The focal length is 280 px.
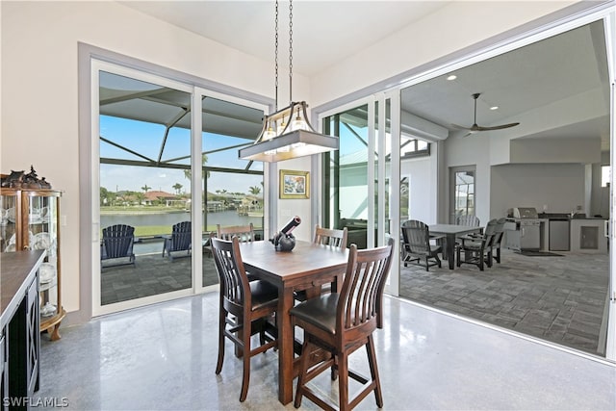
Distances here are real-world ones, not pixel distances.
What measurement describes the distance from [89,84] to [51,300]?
7.03ft

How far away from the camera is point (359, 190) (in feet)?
14.0

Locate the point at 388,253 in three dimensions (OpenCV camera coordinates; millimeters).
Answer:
(471, 282, 1635)

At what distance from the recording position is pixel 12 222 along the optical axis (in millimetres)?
2244

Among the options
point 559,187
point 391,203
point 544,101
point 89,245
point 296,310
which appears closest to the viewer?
point 296,310

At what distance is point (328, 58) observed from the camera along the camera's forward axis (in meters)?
4.20

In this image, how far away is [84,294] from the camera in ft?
9.44

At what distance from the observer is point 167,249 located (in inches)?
146

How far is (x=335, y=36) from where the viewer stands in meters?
3.64

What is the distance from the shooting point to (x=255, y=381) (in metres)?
1.95

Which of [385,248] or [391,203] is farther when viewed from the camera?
[391,203]

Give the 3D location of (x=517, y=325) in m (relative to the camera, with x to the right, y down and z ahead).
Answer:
(2.15, 1.24, 2.87)

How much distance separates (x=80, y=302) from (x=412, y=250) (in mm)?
4981

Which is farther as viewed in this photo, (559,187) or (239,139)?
(559,187)

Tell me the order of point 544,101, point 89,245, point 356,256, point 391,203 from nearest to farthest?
point 356,256 → point 89,245 → point 391,203 → point 544,101

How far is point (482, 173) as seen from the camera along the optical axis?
788 cm

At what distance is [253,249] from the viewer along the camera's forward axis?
255 cm

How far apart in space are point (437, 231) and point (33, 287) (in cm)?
547

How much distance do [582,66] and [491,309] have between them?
4271 mm

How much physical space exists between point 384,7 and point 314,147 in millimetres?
1964

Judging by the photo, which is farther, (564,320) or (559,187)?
(559,187)

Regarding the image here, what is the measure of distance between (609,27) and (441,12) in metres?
1.44

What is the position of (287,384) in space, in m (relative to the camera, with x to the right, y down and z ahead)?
(-0.13, 1.11, 1.73)
